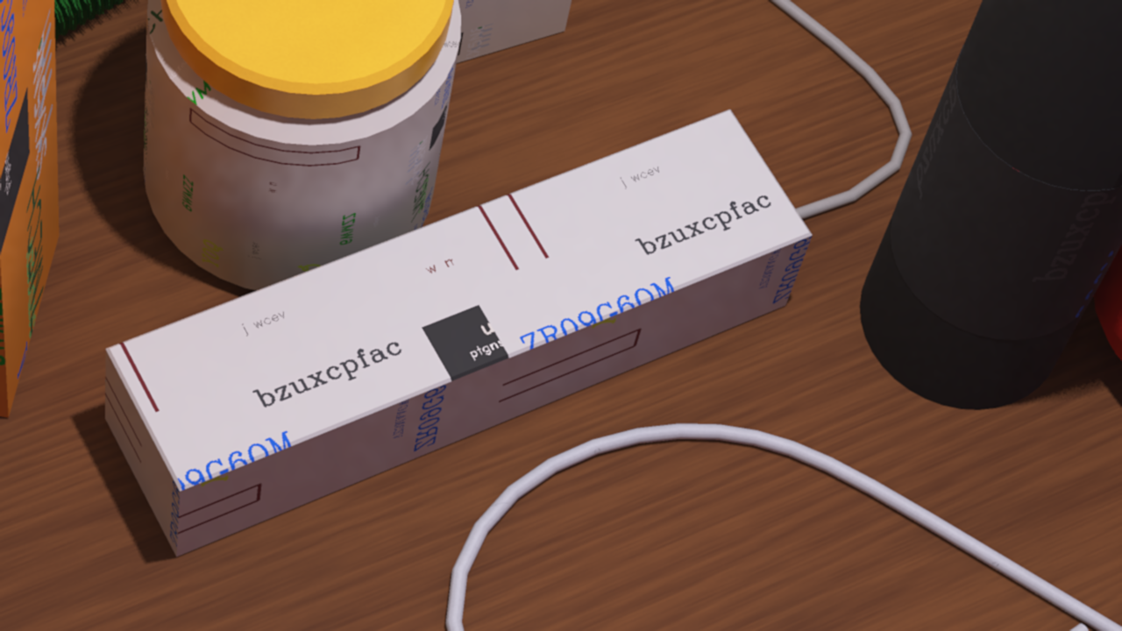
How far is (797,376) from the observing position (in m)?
0.854

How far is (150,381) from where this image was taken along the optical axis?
0.781 m

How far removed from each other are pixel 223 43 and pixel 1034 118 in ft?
0.672

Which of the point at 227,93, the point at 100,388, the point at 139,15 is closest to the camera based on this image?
the point at 227,93

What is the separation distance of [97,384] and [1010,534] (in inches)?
10.07

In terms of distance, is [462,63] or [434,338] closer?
[434,338]

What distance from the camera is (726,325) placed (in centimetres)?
85.5

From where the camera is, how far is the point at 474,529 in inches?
31.93

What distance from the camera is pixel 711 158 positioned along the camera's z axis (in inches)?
33.07

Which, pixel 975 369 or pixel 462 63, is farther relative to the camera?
pixel 462 63

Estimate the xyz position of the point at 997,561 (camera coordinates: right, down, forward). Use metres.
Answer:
(0.120, 0.068, 0.827)

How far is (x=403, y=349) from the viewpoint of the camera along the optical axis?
0.795 meters

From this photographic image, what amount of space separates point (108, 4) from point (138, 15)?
0.058 ft

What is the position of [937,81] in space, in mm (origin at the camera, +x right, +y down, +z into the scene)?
(114, -71, 914)

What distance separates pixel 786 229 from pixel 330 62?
0.144 meters

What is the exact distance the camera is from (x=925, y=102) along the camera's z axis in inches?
35.79

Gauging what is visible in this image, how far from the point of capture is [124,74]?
0.876m
